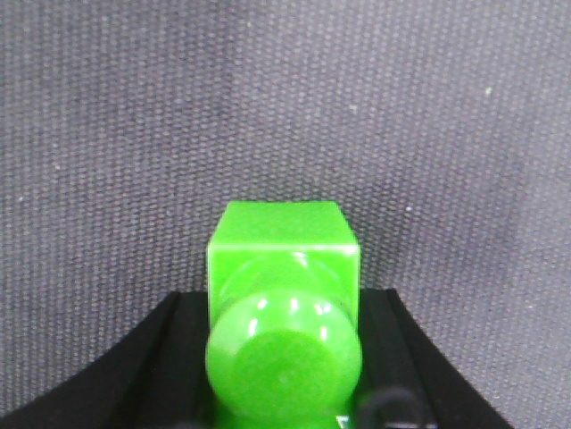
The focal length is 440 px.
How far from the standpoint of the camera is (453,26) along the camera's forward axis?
4.26 inches

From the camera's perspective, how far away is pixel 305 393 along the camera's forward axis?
80mm

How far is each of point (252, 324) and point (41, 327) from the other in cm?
8.1

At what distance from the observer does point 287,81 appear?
111 millimetres

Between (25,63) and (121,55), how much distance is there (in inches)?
0.96

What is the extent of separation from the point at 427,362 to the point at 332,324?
18 mm

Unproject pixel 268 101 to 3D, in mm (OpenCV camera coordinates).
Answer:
(-2, -24, 112)

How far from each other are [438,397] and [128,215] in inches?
3.38

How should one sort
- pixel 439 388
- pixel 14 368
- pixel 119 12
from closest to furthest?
1. pixel 439 388
2. pixel 119 12
3. pixel 14 368

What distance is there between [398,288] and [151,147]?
7.7cm

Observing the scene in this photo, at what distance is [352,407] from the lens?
3.25 inches

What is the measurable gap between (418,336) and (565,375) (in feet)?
0.241

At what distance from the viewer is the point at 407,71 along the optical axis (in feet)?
0.364

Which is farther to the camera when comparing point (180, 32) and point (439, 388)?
point (180, 32)

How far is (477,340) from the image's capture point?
4.98 inches

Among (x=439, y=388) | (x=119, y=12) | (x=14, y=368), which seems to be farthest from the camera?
(x=14, y=368)

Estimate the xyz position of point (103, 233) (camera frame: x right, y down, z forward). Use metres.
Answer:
(-0.047, 0.010, 0.120)

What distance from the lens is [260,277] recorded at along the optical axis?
8.3 centimetres

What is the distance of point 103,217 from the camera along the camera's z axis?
0.119 meters

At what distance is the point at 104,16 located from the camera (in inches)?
4.25

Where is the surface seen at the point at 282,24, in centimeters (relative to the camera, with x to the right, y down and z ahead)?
(0.2, -4.2, 10.8)

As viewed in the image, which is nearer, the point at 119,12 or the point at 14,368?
the point at 119,12

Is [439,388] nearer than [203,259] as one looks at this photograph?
Yes
